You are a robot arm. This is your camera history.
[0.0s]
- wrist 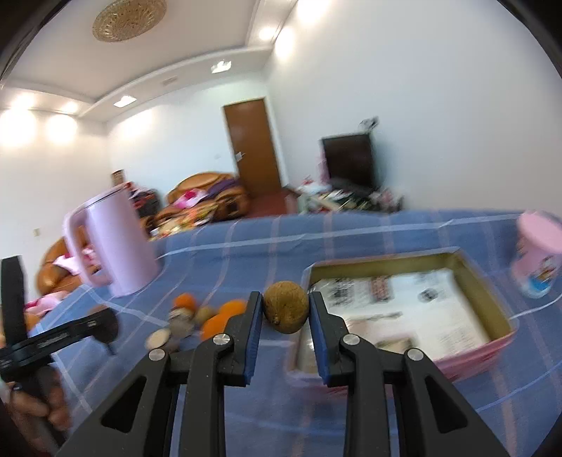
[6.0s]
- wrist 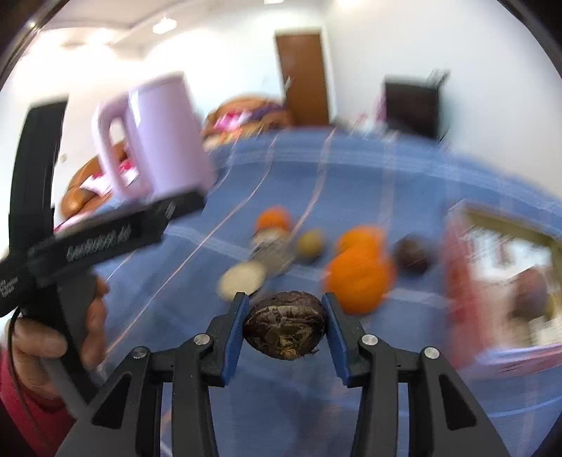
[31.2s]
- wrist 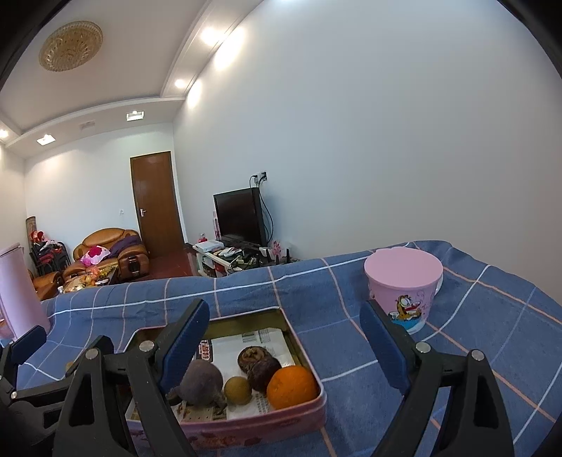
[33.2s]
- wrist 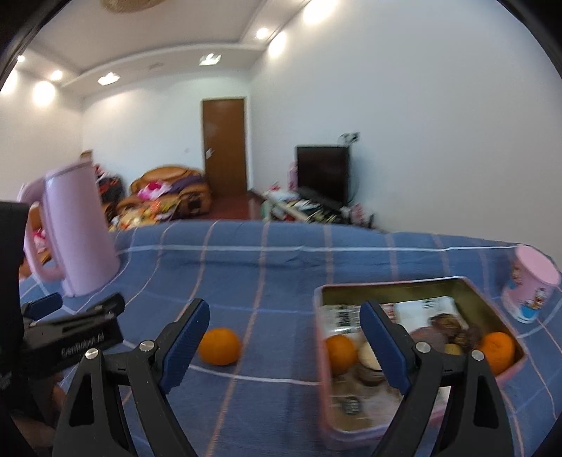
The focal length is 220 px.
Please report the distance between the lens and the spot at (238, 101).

approximately 3.64 m

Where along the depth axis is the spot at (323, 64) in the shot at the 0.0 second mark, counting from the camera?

approximately 1.61 m

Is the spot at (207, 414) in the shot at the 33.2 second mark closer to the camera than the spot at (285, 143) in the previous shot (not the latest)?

yes

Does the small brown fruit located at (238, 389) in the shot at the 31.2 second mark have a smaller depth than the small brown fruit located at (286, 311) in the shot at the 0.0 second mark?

no

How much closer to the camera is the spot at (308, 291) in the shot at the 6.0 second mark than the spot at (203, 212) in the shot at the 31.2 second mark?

2.80 m

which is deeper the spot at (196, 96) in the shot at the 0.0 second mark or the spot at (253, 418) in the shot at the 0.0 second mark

the spot at (196, 96) in the shot at the 0.0 second mark

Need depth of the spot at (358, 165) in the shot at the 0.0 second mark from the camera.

approximately 1.52 m

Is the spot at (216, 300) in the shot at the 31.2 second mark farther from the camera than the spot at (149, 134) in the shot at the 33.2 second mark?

no

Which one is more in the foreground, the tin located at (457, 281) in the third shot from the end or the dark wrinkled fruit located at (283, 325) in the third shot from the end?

the dark wrinkled fruit

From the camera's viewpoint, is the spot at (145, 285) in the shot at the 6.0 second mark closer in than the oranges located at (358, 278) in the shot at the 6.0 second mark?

no

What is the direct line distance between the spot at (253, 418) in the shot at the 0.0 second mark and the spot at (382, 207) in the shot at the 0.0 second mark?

approximately 1.40 m

